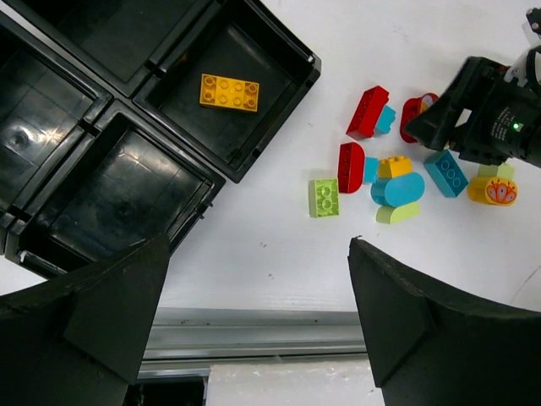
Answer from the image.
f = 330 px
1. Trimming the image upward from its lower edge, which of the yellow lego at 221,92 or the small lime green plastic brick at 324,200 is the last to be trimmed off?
the yellow lego
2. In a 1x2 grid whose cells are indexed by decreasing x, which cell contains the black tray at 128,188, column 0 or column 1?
column 1
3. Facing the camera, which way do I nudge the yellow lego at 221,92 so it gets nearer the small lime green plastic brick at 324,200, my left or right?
left
